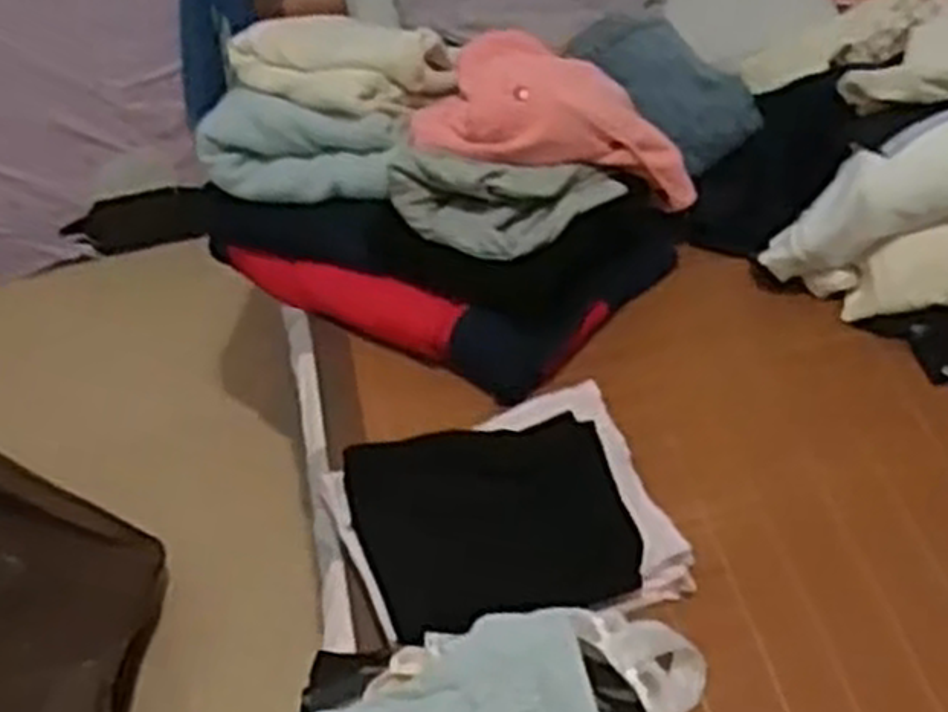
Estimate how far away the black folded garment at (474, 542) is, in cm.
112.2
